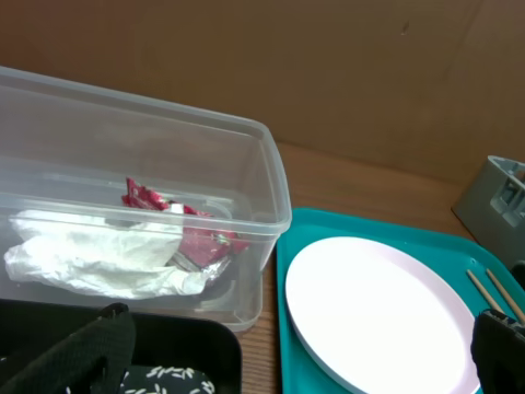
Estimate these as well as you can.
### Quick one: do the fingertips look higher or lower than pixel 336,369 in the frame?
higher

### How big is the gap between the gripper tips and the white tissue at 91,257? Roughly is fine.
21 centimetres

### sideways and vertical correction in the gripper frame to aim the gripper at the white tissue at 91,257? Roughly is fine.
left by 15 centimetres and down by 7 centimetres

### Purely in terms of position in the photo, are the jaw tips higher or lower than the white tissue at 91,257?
lower

